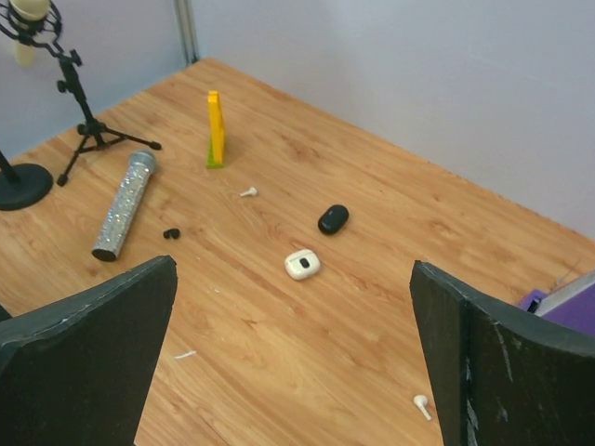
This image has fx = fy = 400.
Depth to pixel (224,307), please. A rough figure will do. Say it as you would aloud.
sixty centimetres

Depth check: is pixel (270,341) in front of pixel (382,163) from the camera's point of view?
yes

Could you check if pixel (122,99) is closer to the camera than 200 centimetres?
yes

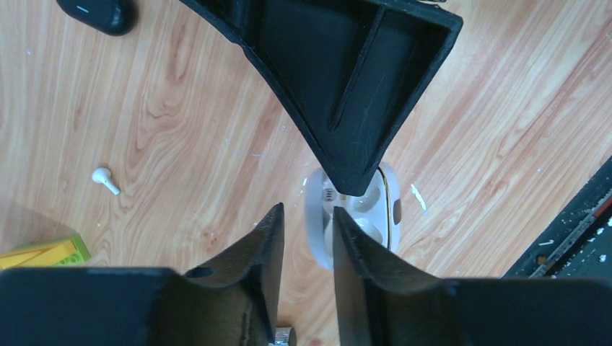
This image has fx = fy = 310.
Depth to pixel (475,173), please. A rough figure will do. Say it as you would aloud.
twenty-seven centimetres

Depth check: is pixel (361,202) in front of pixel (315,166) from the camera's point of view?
yes

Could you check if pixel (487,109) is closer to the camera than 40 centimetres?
yes

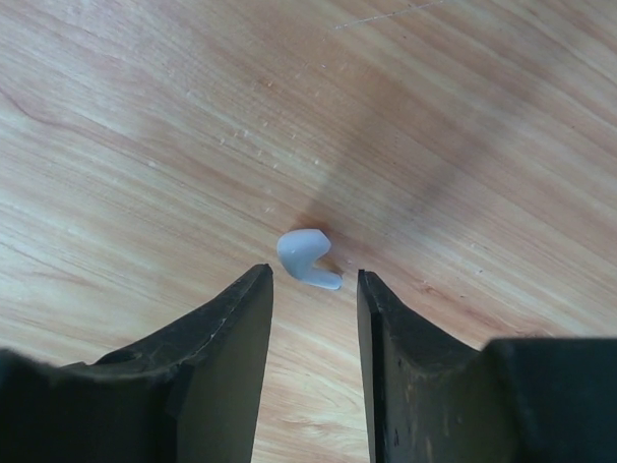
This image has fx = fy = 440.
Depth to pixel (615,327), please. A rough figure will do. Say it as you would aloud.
eighteen centimetres

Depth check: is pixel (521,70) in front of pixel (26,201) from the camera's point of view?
yes

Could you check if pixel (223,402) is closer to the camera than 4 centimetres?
no

